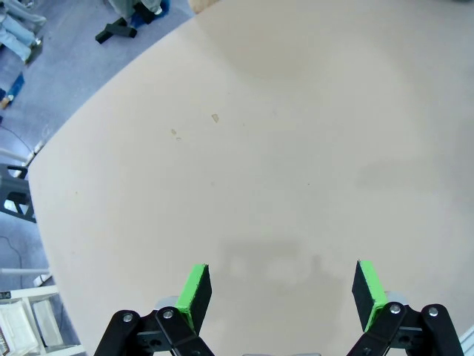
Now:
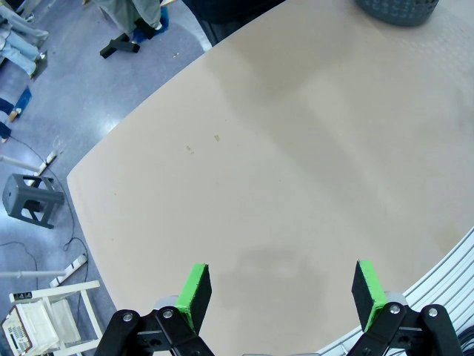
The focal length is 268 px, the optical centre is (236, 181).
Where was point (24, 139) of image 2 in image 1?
[14, 127]
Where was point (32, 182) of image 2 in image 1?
[19, 172]
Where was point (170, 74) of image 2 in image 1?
hidden
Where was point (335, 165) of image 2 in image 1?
[390, 166]
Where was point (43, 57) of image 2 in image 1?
[39, 43]
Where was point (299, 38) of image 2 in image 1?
out of view
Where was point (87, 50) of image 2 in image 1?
[83, 35]
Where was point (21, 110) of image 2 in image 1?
[13, 97]
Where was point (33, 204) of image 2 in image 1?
[18, 196]
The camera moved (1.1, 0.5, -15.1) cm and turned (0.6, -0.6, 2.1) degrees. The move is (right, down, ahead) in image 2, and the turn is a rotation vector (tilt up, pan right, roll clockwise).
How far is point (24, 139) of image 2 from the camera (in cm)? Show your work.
In image 1: (14, 127)
Lens distortion: too large to triangulate
Estimated depth ≈ 213.9 cm
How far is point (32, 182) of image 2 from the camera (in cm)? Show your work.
In image 1: (19, 172)
Lens distortion: too large to triangulate
Estimated depth ≈ 170.4 cm
